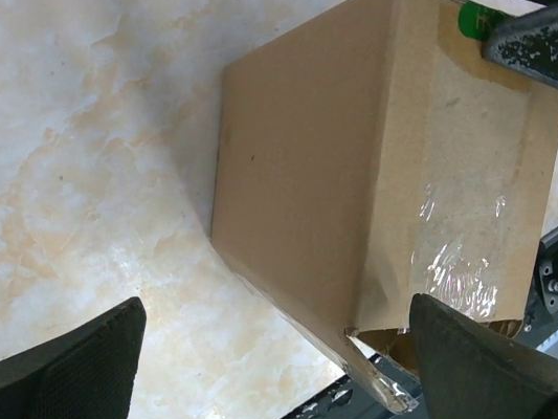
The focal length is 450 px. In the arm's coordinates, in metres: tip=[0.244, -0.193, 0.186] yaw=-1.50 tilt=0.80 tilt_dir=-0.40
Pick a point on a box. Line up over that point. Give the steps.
Box: pixel (352, 174)
Where the gripper would land: (170, 234)
Gap right in the image: about 0.028 m
Gap up in the image: about 0.042 m
Image right, in the arm's axes = (cos(yaw), sin(yaw)) = (cos(-1.50), sin(-1.50)) = (0.071, -0.997)
Image up, in the arm's axes = (-sin(yaw), cos(yaw)) = (0.997, 0.071)
Move = gap right * image right + gap up * image up = 0.028 * (0.071, -0.997) + 0.042 * (0.997, 0.071) = (0.044, -0.025) m
Target = tip + move = (0.244, -0.193) + (0.044, -0.025) = (0.288, -0.218) m
Length of the move = sqrt(0.044^2 + (-0.025)^2) = 0.051 m
Lined up already (within 0.02 m)? 0.051 >= 0.02, so no
